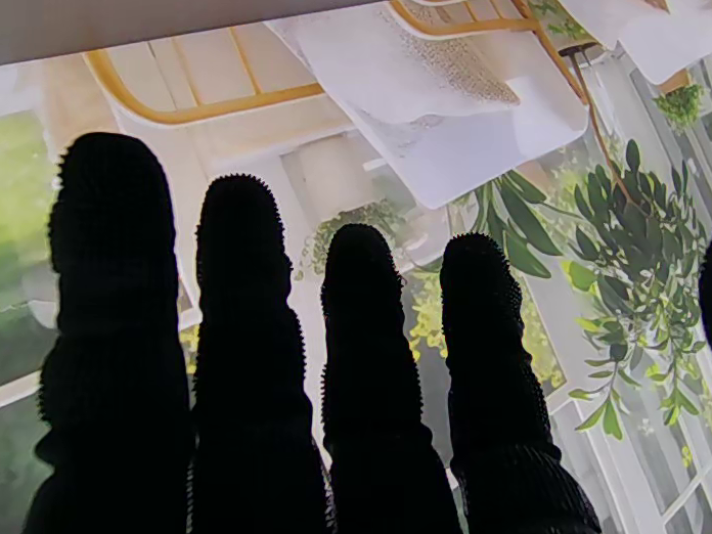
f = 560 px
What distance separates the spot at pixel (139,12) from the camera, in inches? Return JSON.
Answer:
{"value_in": 14.3}
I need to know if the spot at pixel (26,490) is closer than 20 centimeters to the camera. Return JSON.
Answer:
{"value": false}
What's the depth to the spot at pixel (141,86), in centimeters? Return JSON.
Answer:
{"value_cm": 42.5}
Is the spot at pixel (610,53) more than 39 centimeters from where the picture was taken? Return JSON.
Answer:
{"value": true}
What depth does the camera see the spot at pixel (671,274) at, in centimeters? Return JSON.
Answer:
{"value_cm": 70.8}
